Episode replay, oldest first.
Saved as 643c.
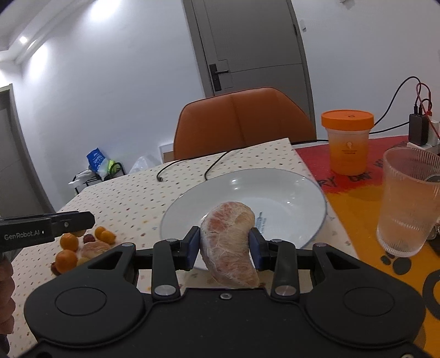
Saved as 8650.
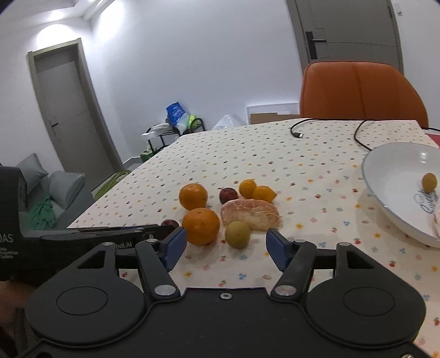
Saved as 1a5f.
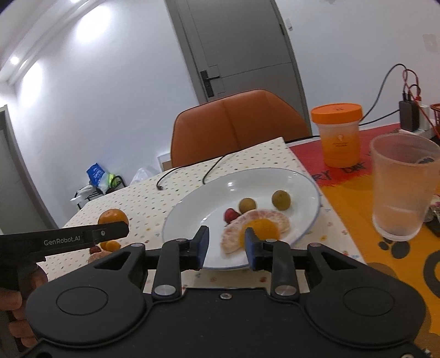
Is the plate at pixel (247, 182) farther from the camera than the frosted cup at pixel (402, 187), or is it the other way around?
The plate.

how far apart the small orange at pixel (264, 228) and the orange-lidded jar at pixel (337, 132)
About 0.23 m.

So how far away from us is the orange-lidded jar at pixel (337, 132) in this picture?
About 0.31 m.

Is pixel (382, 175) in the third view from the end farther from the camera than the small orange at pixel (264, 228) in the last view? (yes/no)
Yes.

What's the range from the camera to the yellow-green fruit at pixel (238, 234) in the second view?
About 0.20 m.

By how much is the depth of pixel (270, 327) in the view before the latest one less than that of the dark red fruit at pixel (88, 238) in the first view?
0.25 m.

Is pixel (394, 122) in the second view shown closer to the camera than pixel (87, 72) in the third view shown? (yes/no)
Yes.

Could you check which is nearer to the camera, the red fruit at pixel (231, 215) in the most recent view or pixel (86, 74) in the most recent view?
The red fruit at pixel (231, 215) in the most recent view.

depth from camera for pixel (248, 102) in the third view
About 0.69 m.

